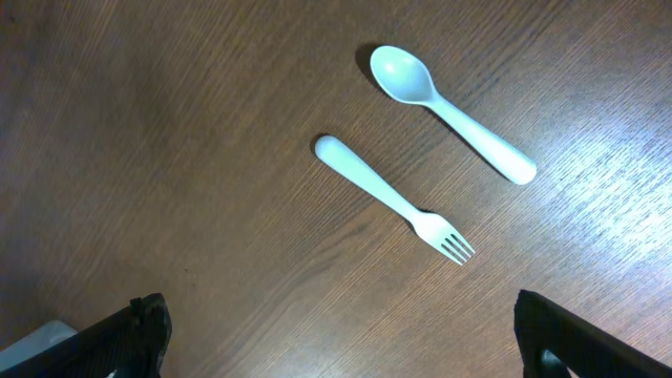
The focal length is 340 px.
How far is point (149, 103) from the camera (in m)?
0.295
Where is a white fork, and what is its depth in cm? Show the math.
Pixel: (433, 227)
Edge pixels: (317, 142), (469, 256)
Size in pixels = sqrt((469 - 317)^2 + (256 - 142)^2) = 190 px
Physical size: about 16.7 cm
Distance from the camera = focal length * physical size / size in pixels = 340 * 16.7 / 190 = 29.9 cm
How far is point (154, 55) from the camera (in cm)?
28.3
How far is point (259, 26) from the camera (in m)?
0.269
